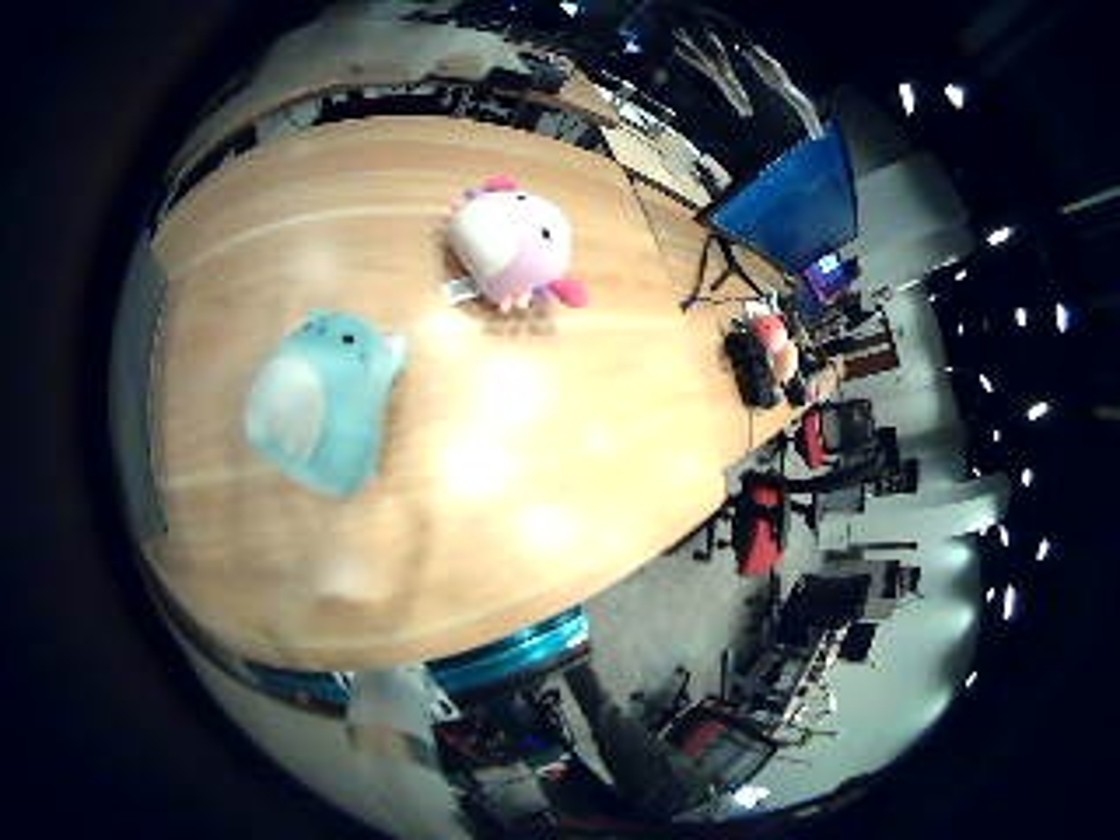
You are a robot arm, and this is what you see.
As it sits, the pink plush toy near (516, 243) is 9 cm tall.
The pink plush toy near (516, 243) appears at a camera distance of 21 cm.
